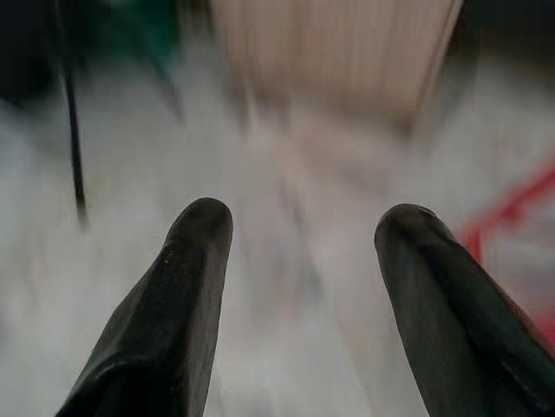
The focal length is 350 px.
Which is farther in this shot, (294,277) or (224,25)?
(224,25)

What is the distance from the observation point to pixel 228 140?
951mm

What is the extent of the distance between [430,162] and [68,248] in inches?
35.97

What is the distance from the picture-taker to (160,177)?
900 mm

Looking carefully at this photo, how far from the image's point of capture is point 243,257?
0.807 m

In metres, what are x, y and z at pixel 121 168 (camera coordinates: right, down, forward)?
(-0.419, -0.110, 0.921)

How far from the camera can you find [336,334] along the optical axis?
71.9 centimetres

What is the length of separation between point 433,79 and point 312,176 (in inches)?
14.34

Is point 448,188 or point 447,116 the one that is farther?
point 447,116

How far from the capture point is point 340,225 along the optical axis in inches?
32.66

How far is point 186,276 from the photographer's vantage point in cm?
6.5

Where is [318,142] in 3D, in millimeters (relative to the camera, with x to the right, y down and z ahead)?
(99, -178, 935)

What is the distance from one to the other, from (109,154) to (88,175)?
8.0 cm

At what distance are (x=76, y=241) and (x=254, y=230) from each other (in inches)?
16.91

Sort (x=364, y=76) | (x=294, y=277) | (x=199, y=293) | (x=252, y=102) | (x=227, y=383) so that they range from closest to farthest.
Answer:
(x=199, y=293)
(x=227, y=383)
(x=294, y=277)
(x=364, y=76)
(x=252, y=102)

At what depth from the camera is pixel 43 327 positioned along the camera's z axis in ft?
2.573

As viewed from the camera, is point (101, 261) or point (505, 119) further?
point (505, 119)

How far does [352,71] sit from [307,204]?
36.4 cm

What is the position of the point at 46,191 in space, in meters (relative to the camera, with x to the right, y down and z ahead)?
(-0.607, -0.048, 0.903)

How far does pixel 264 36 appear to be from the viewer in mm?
921

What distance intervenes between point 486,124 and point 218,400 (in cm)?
93.2

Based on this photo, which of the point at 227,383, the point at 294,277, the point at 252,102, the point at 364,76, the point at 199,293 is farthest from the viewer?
the point at 252,102

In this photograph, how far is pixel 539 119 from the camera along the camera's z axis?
0.936m
